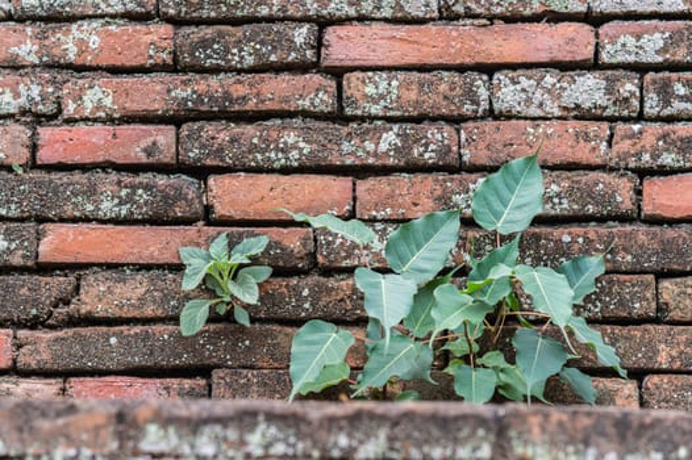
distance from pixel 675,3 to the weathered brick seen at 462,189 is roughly 0.3 m
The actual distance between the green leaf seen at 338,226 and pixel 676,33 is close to 0.4 m.
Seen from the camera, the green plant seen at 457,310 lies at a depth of 1.1 m.
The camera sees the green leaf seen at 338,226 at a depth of 1.2 m.
